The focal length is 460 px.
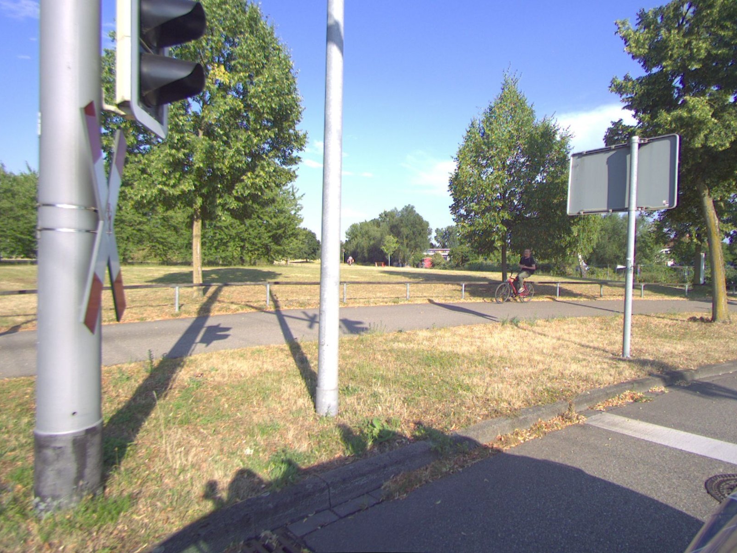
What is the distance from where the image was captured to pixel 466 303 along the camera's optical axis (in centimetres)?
1486

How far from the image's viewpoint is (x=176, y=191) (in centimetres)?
1196

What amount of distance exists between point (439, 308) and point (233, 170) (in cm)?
686

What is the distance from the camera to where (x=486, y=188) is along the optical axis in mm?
17059

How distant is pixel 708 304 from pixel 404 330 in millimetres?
14362

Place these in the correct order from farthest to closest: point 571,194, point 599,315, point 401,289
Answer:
point 401,289, point 599,315, point 571,194

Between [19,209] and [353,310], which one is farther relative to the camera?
[19,209]

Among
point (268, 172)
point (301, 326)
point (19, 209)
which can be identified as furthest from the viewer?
point (19, 209)

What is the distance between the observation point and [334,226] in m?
4.23

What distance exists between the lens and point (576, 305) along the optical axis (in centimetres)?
1512

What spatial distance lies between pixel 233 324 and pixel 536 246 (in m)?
12.6

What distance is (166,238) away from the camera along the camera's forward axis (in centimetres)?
3989

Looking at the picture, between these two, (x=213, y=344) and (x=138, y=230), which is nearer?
(x=213, y=344)

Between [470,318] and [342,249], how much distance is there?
7711 millimetres

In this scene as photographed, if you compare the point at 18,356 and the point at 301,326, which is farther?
the point at 301,326

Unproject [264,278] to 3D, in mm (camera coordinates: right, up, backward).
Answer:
(-5006, -90, -22058)

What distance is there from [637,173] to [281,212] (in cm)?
3484

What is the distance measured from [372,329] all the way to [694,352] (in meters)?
5.47

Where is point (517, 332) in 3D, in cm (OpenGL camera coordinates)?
(310, -113, -949)

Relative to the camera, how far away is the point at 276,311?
11.9 meters

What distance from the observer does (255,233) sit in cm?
3798

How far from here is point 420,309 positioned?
13.0 metres

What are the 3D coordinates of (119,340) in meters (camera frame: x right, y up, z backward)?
(-4.33, -1.06, -8.04)
